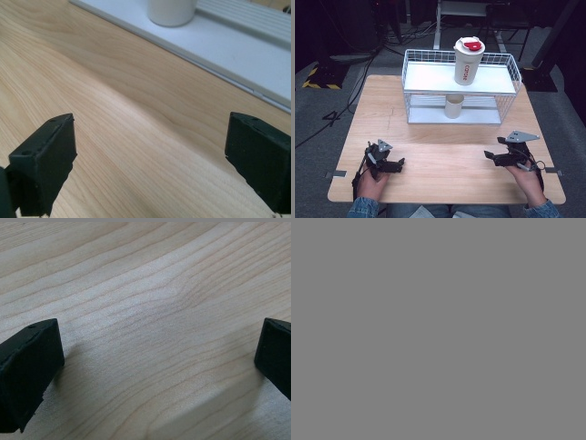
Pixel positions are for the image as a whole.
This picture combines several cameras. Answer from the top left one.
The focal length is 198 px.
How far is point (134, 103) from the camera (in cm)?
21.4
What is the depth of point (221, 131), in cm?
19.2
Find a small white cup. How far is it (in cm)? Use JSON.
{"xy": [170, 11], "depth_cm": 24.5}
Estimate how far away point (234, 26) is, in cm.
25.5
